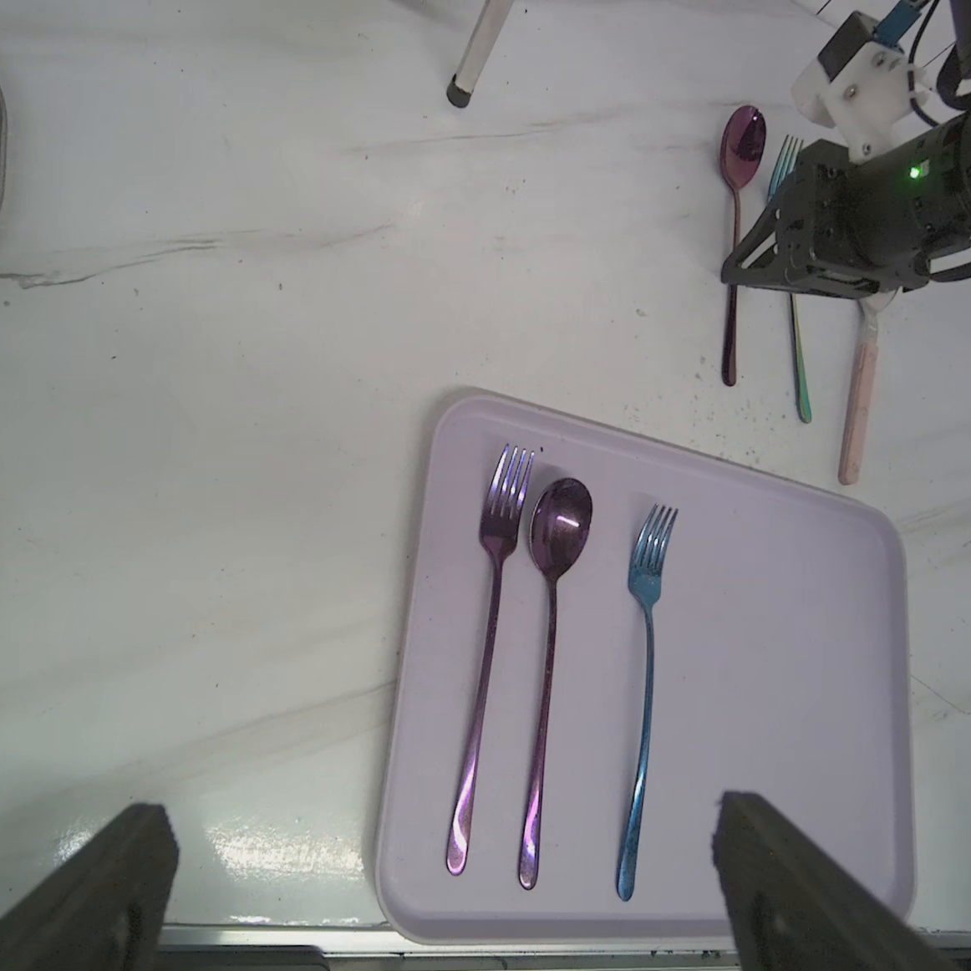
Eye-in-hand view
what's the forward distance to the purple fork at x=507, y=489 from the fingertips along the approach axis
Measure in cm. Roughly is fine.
approximately 24 centimetres
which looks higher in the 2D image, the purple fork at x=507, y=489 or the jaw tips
the purple fork at x=507, y=489
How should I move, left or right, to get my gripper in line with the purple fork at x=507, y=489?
right
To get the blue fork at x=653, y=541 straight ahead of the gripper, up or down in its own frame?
down
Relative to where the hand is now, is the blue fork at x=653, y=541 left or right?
right
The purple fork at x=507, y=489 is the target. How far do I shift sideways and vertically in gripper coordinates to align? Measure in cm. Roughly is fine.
right 6 centimetres, then down 6 centimetres
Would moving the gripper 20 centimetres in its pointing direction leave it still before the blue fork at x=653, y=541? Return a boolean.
true
